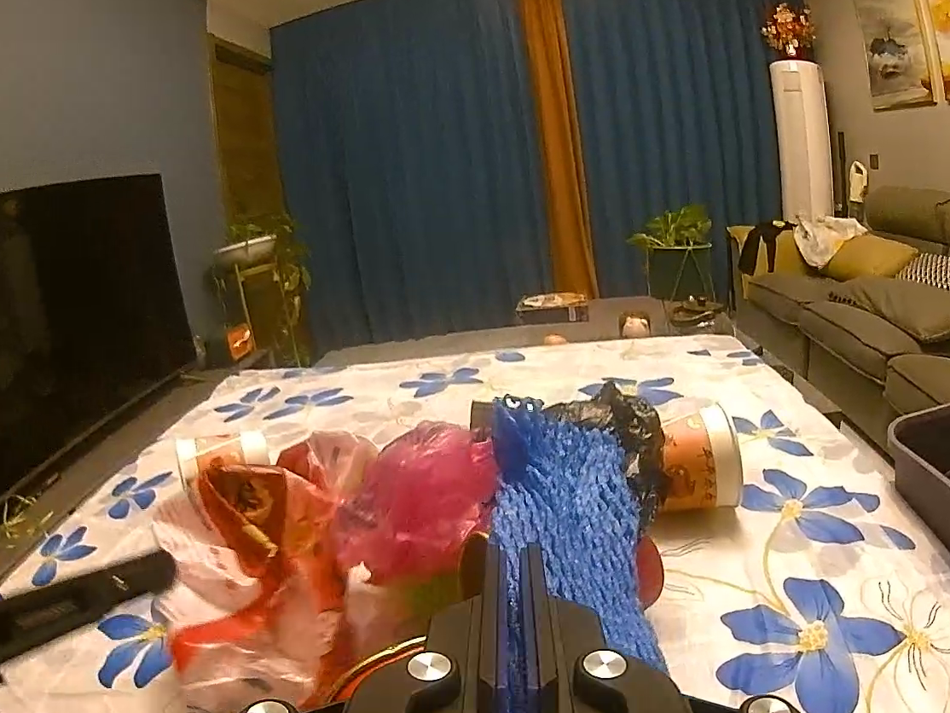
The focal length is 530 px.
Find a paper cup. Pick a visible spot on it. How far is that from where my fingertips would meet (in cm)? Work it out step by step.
Where the fingertips would meet: at (514, 580), depth ≈ 12.9 cm
Paper cup: at (701, 452), depth ≈ 30.0 cm
Ahead = object depth - fingertip depth = 30.0 - 12.9 = 17.1 cm
Right of the fingertips ≈ 11.3 cm
Down from the fingertips ≈ -2.6 cm
Straight-line distance = √(ahead² + right² + down²) = √(17.1² + 11.3² + (-2.6)²) = 20.7 cm
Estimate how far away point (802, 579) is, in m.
0.253
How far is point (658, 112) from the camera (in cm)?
270.8
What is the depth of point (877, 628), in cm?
20.7
